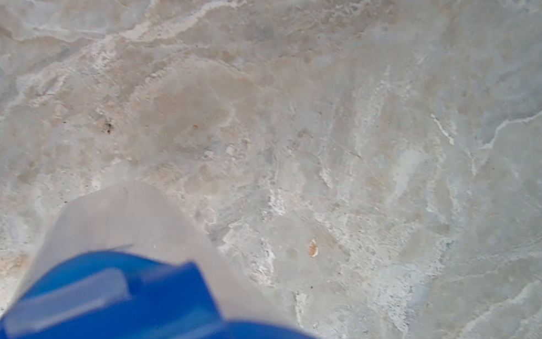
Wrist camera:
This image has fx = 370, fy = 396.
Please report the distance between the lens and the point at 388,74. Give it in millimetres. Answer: About 317 millimetres.
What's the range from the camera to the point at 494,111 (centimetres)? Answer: The point at 494,111 sits about 34.1 centimetres away.
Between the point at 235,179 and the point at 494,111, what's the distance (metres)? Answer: approx 0.199 metres
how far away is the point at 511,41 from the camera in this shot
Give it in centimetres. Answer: It's roughly 34.5 centimetres from the lens.
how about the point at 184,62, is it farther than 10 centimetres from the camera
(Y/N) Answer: Y
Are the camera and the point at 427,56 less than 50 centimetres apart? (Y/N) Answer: Y
